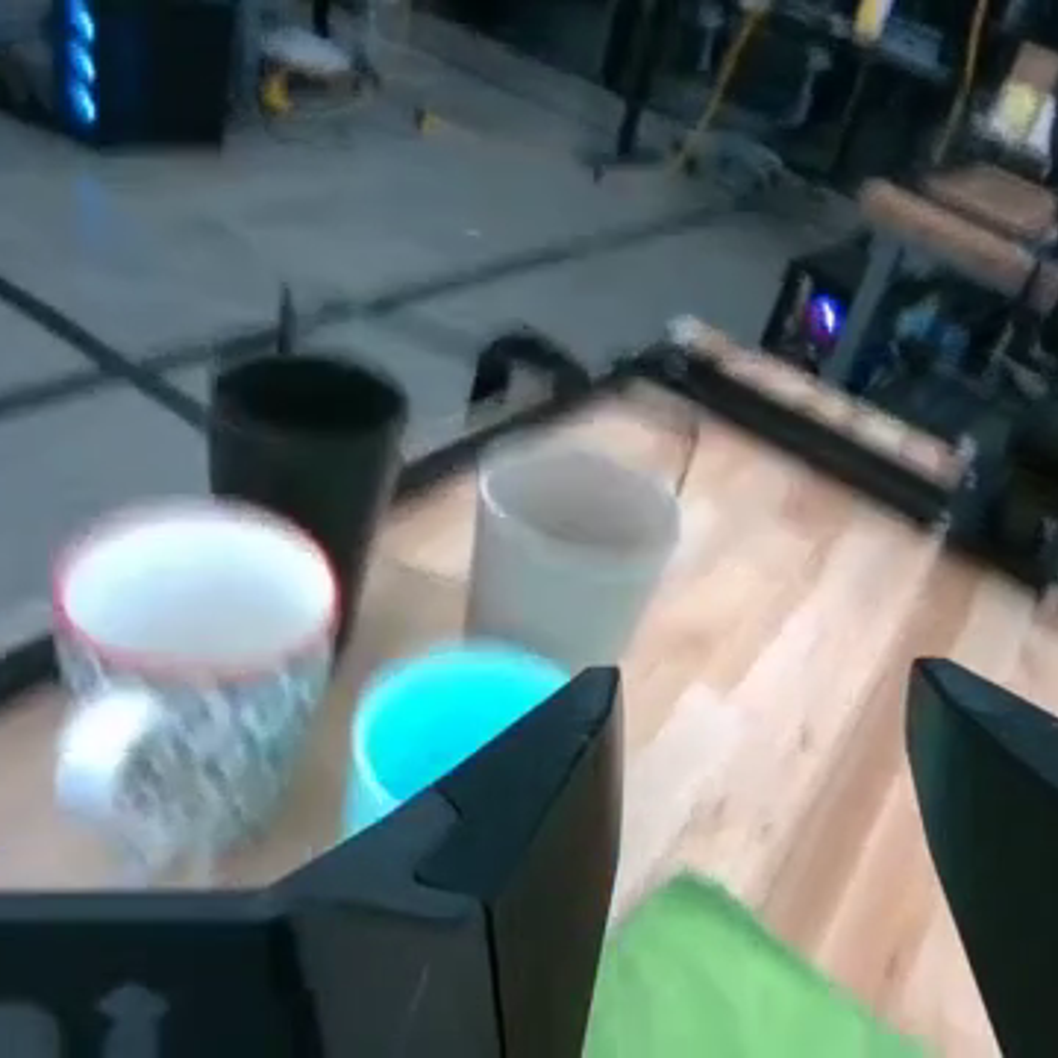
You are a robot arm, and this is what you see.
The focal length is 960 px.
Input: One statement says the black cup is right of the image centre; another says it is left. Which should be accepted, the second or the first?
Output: the second
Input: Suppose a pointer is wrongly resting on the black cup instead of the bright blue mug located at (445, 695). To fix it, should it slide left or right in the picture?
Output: right
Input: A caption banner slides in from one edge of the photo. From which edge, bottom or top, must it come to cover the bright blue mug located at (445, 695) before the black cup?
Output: bottom
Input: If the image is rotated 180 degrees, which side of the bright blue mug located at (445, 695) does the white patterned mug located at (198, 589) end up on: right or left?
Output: right
